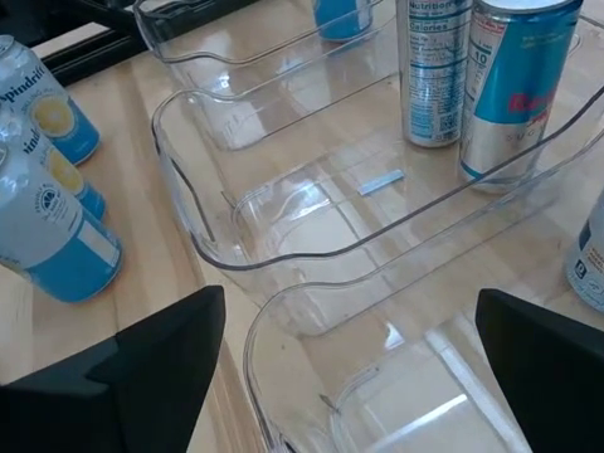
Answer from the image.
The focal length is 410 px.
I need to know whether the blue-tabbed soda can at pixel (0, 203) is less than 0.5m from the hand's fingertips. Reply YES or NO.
YES.
